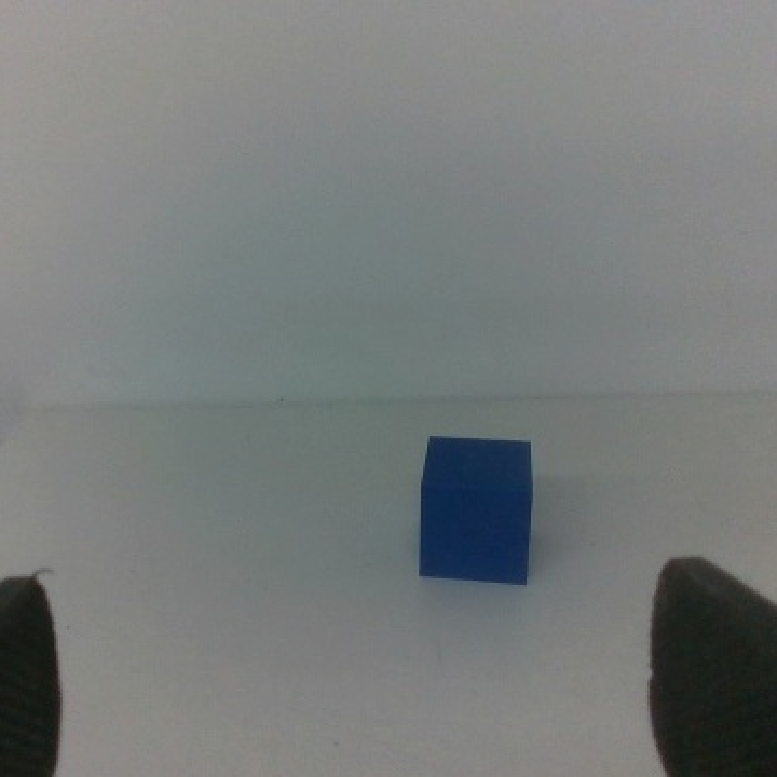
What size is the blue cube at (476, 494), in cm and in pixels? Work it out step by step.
True span ≈ 6.7 cm
Edges: (472, 579), (479, 441)
Span in the image = √((479 − 472)² + (579 − 441)²) = 138 px
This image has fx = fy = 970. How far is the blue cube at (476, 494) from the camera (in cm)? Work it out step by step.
Distance from the camera = focal length × true span ÷ span in the image = 970 × 6.7 ÷ 138 = 47.1 cm
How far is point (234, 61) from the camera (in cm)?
55.9
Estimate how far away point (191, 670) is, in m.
0.413
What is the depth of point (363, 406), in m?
0.638
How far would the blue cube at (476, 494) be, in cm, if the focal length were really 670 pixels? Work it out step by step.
Distance from the camera = focal length × true span ÷ span in the image = 670 × 6.7 ÷ 138 = 32.5 cm
